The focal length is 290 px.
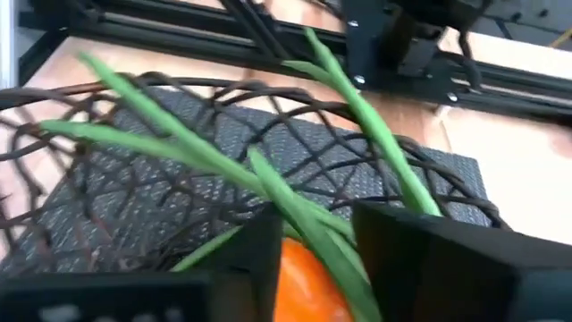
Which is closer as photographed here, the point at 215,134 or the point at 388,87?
the point at 215,134

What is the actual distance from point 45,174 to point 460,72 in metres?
0.412

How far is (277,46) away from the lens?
0.297 m

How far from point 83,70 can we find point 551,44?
10.850ft

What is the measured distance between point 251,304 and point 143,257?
0.146m

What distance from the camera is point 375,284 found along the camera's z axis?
0.270ft

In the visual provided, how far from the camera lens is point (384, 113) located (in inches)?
12.40

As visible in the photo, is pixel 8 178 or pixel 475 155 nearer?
pixel 8 178

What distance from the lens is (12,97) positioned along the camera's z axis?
11.8cm

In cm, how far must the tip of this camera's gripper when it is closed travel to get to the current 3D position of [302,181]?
13.8

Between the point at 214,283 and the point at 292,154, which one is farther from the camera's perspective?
the point at 292,154

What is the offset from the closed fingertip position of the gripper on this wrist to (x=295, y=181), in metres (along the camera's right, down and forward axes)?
(-0.007, -0.001, 0.138)

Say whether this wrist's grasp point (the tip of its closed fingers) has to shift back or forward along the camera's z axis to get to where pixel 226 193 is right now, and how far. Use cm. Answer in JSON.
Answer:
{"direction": "forward", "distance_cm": 8.7}

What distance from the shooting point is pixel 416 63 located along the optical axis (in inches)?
11.83

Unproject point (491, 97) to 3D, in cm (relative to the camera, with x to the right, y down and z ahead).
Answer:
(24.1, -7.6, 34.5)

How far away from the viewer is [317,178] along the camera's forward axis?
25.2cm

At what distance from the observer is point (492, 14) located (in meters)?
2.534

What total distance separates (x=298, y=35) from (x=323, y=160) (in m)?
0.166

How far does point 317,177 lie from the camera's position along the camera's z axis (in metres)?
0.251

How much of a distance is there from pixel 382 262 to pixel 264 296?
0.032 metres

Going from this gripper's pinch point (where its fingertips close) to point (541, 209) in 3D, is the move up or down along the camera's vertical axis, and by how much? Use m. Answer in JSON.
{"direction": "down", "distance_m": 0.029}

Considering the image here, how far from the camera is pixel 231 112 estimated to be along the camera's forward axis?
0.278 metres

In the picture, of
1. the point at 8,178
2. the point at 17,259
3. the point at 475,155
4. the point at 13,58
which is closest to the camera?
the point at 17,259

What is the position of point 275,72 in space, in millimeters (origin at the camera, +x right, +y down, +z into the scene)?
(-17, -98, 319)

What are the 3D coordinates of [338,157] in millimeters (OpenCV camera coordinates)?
(44, -3, 268)

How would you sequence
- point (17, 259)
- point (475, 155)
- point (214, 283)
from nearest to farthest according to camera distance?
point (214, 283) → point (17, 259) → point (475, 155)

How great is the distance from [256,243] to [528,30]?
3.372 m
